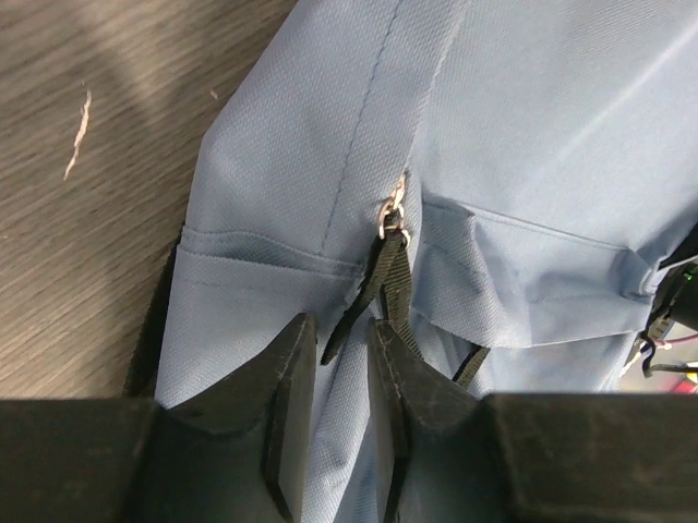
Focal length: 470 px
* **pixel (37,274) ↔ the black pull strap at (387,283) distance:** 4 inches
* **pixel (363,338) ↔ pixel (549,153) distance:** 5 inches
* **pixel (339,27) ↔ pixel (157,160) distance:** 3 inches
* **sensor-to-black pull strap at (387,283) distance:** 6 inches
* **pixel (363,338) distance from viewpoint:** 6 inches
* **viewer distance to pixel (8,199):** 5 inches
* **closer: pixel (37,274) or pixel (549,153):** Pixel (37,274)
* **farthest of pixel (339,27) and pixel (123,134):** Pixel (123,134)
